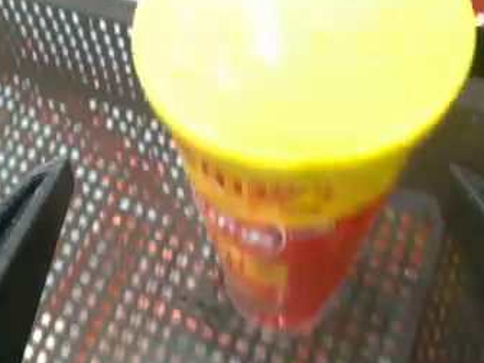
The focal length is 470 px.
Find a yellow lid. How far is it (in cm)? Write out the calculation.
Location: (302, 38)
Edges: (133, 54), (471, 54)
Span in pixels = 471 - 133 = 338 px
Actual span ≈ 6.5 cm
Distance from the camera = focal length × actual span / span in pixels = 470 × 6.5 / 338 = 9.0 cm
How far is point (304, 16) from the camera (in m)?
0.094
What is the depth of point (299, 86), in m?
0.089
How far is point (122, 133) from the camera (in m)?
0.341
